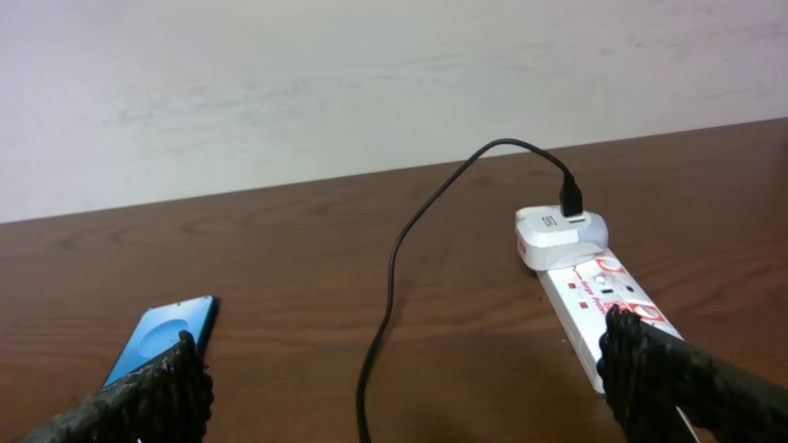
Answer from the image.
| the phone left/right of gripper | Left. |
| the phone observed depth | 38.1cm. |
